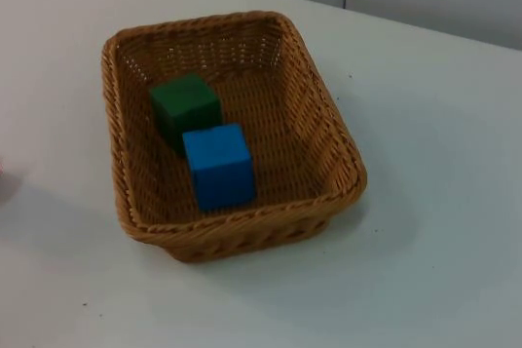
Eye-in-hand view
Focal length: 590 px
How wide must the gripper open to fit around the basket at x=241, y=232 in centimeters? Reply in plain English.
Approximately 19.8 centimetres.

